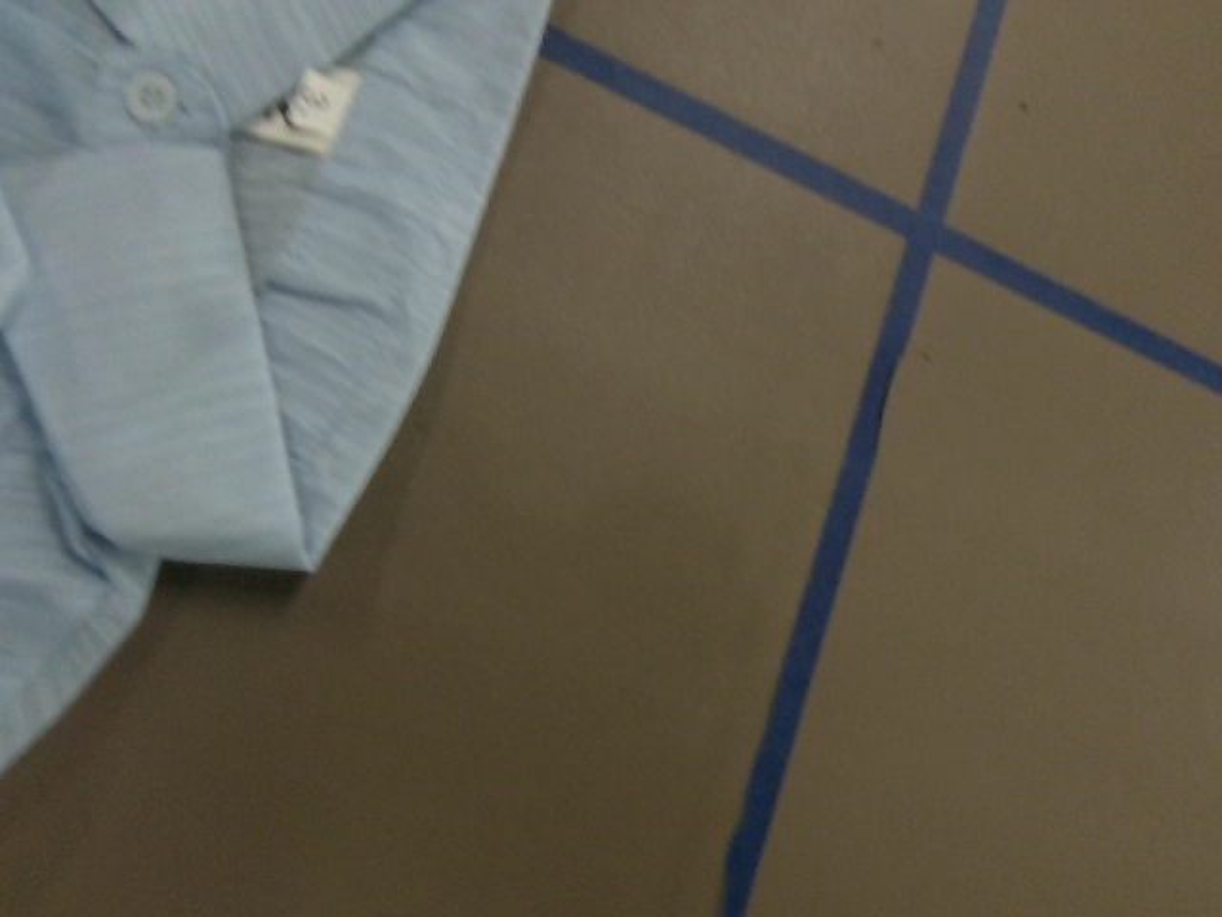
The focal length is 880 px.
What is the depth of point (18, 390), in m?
0.202
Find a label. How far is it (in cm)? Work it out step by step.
Pixel: (308, 123)
Edges: (287, 146), (317, 71)
Span in pixels = sqrt((317 - 287)^2 + (146 - 71)^2) = 81 px
Actual span: about 2.1 cm
Distance = focal length * actual span / span in pixels = 880 * 2.1 / 81 = 22.8 cm
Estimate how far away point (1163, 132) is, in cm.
30.6
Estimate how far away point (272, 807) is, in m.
0.204
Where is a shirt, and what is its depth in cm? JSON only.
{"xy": [226, 300], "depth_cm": 21.4}
